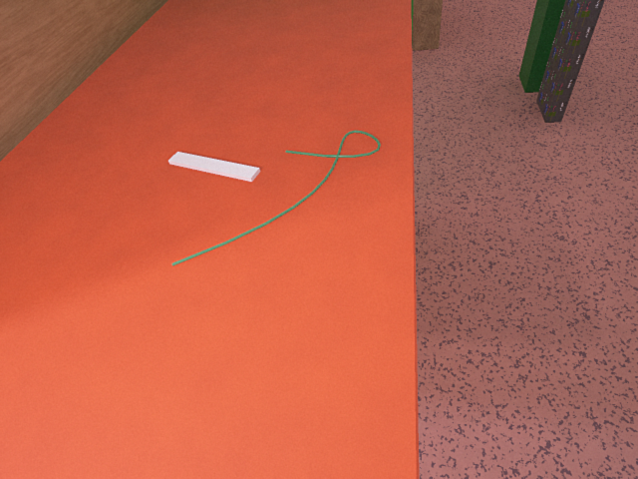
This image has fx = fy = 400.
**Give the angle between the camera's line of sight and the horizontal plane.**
~48°.

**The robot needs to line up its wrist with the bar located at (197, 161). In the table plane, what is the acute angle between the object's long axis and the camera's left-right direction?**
~25°.

